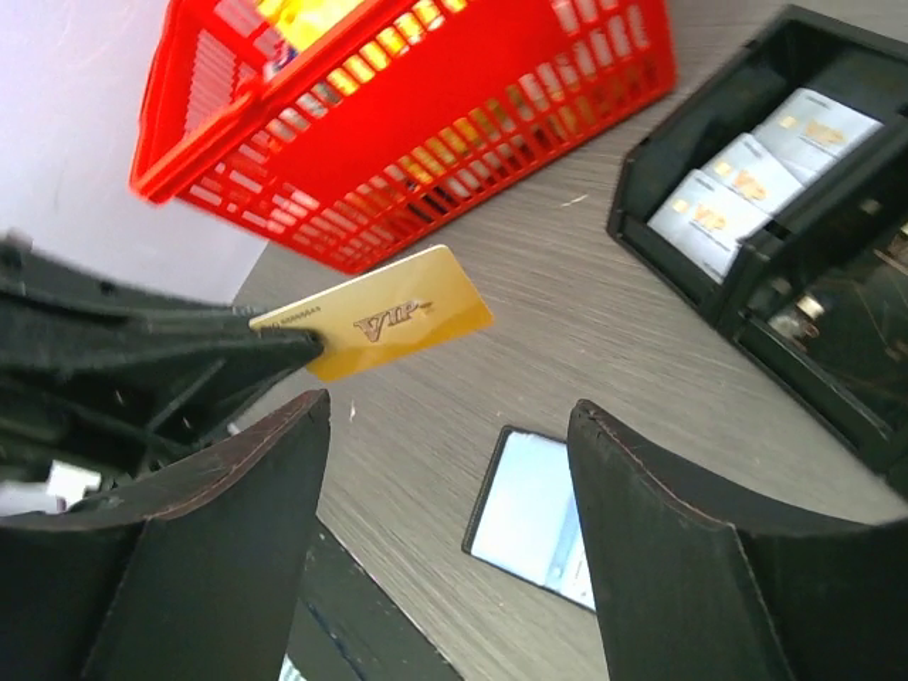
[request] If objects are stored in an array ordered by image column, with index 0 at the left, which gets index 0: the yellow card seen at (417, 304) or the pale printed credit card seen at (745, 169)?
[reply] the yellow card
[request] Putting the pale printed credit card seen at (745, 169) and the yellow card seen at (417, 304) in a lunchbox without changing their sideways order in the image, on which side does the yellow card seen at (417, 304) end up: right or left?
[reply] left
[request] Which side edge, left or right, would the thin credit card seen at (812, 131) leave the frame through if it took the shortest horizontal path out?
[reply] right
